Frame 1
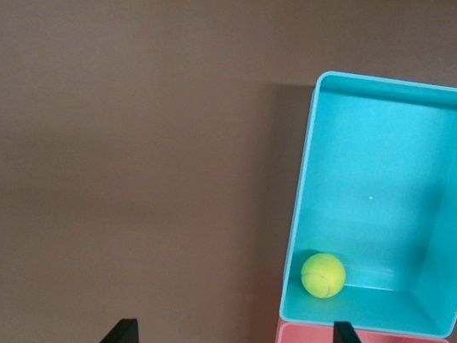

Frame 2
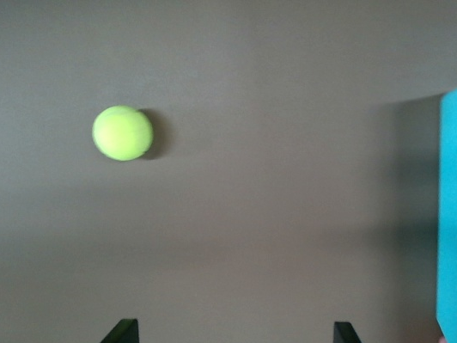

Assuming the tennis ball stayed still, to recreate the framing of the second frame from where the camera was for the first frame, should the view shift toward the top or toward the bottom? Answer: Toward the bottom.
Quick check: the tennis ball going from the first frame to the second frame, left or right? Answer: Left.
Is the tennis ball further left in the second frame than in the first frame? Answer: Yes.
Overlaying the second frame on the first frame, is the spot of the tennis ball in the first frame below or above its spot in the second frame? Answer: Below.
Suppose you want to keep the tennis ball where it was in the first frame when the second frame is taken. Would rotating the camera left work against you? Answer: No.
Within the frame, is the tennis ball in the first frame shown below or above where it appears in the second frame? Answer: Below.
